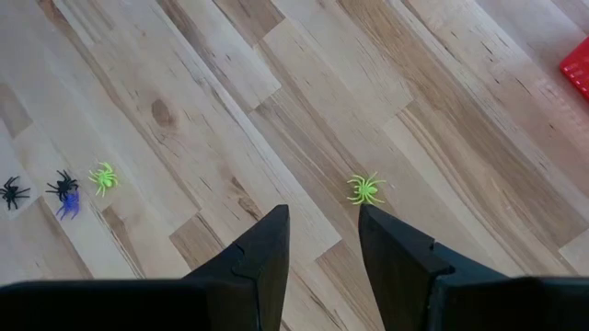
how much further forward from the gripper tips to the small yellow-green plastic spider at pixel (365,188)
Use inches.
5.8 in in the pointing direction.

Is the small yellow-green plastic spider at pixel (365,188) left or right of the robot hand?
Right, I think.

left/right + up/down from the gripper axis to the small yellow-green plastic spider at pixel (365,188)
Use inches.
Move 1.9 in to the right and 2.2 in down.

